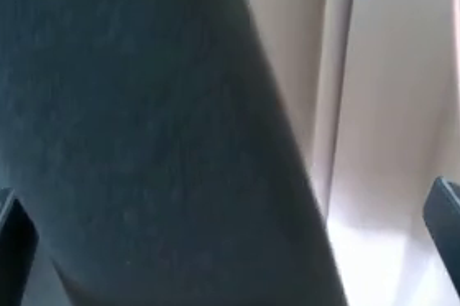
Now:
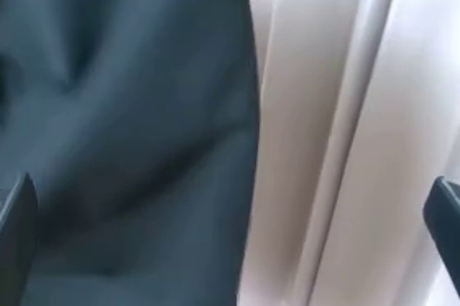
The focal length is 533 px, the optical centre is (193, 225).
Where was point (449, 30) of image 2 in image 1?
out of view
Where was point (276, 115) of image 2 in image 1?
[267, 6]
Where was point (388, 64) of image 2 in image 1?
out of view
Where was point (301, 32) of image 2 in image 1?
out of view
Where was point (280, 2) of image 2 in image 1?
out of view
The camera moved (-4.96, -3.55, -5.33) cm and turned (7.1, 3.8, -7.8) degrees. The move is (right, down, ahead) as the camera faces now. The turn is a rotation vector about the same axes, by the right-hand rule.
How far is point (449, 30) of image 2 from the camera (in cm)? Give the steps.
Same point in image 1: out of view, so can't triangulate
Depth by eye ≈ 66.6 cm
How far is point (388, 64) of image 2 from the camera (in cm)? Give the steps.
Same point in image 1: out of view, so can't triangulate
Depth by eye ≈ 73.7 cm
